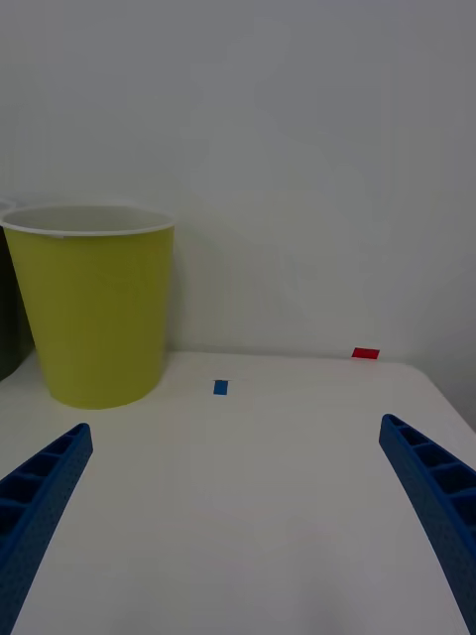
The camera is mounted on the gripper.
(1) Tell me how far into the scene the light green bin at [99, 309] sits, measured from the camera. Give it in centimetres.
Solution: ~42.6 centimetres
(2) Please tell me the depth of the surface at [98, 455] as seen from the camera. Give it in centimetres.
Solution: ~41.9 centimetres
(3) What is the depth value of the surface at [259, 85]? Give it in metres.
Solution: ~0.490 metres
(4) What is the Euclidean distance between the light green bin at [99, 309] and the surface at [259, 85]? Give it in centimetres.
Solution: ~34.3 centimetres
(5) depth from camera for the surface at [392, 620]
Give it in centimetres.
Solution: ~28.6 centimetres
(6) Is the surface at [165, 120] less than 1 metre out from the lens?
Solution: Yes
